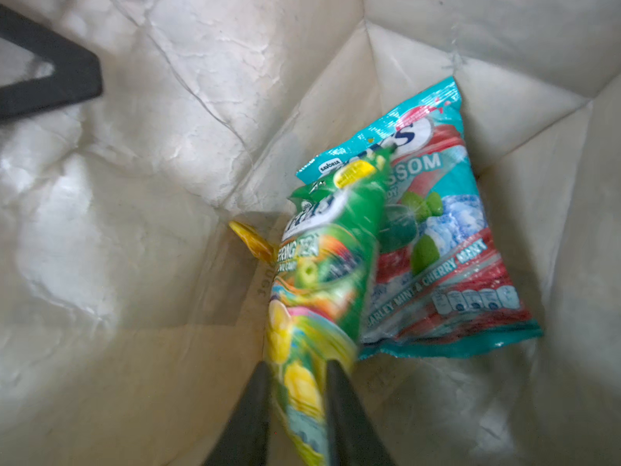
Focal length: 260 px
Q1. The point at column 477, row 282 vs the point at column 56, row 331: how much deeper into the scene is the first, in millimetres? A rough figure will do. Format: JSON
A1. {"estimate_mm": 39}

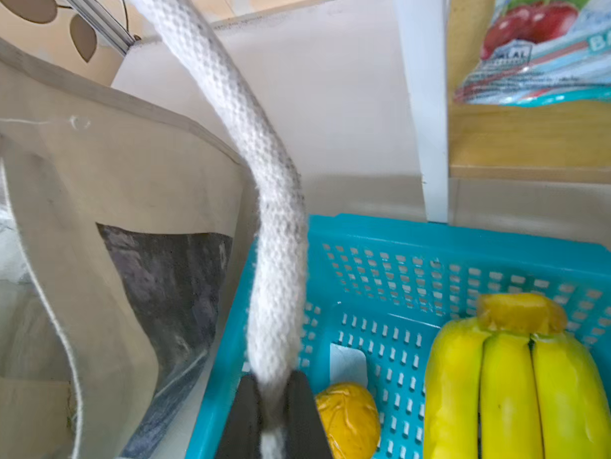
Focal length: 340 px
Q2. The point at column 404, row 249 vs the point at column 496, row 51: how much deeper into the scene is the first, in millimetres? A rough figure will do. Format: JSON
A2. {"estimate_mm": 78}

